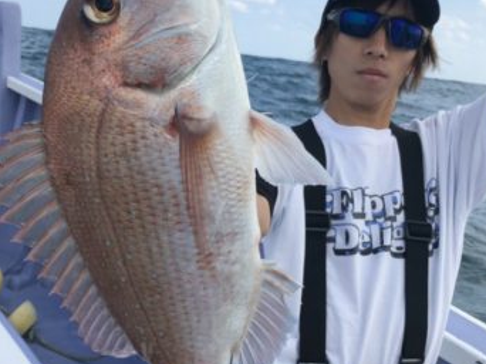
Please tell me how long the blue mirrored sunglasses is. Answer in a sentence. The span of the blue mirrored sunglasses along its longest direction is 13.2 centimeters.
Find the distance between the blue mirrored sunglasses and the camera. Answer in a sentence. The range from the camera to the blue mirrored sunglasses is 117.7 centimeters.
What distance separates the red sea bream fish at (x=157, y=199) from the blue mirrored sunglasses at (x=377, y=20)? Answer in a sentence. From the red sea bream fish at (x=157, y=199) to the blue mirrored sunglasses at (x=377, y=20) it is 43.3 centimeters.
